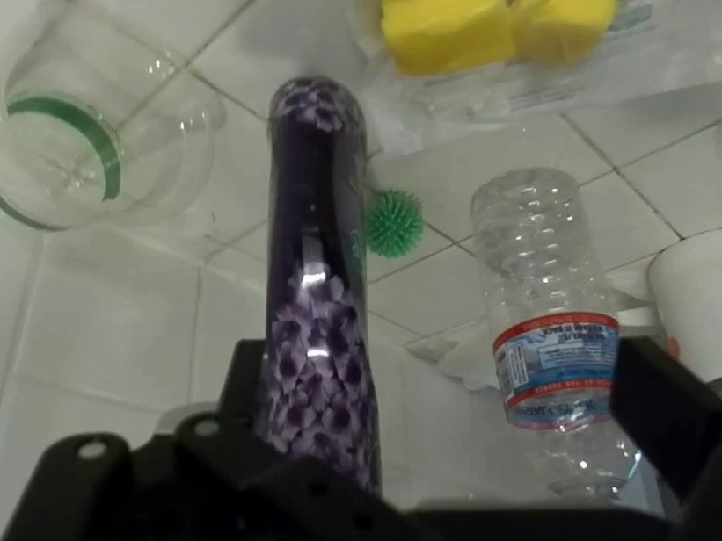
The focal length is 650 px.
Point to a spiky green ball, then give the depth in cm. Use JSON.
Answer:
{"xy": [394, 224], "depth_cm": 37.4}

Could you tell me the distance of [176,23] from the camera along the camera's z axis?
27.2 cm

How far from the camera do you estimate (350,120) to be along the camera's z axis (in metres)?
0.289

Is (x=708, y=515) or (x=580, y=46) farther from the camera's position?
(x=580, y=46)

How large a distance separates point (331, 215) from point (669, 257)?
0.291 m

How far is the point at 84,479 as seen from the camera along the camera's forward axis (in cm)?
9.7

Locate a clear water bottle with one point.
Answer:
(548, 284)

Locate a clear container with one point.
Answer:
(95, 133)

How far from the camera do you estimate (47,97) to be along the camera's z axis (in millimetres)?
297

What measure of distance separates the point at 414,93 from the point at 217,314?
0.223 meters

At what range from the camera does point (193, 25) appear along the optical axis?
0.895 ft

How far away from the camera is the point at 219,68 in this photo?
0.966 feet

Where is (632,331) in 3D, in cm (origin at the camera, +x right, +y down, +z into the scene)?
(20.0, 4.5, 49.0)

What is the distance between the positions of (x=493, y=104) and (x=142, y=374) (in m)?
0.249

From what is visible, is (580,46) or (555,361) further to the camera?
(555,361)

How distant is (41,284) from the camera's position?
35.0cm

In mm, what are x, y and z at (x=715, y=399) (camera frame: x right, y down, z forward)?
(70, 26, 132)

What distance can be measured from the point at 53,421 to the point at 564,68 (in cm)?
30.1

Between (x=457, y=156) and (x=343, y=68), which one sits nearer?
(x=343, y=68)

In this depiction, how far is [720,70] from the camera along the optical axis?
28.4cm
